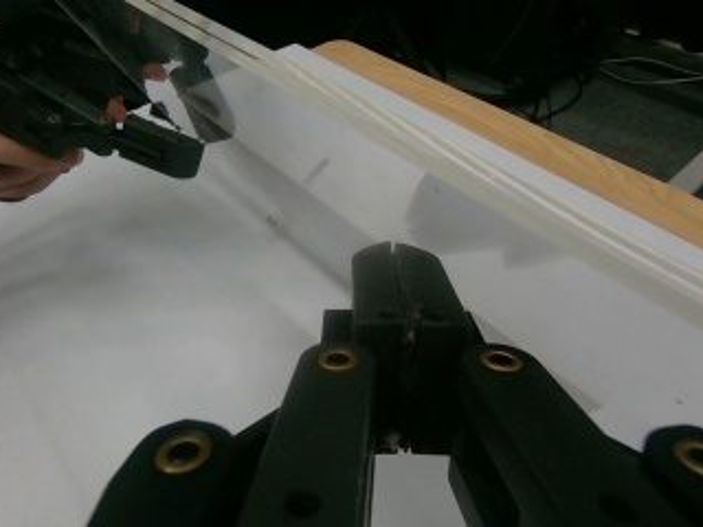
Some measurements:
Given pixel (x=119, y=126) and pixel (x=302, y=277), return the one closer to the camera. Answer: Pixel (x=119, y=126)
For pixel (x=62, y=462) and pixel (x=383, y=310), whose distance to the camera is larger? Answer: Pixel (x=62, y=462)
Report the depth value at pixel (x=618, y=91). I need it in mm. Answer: 1693 mm
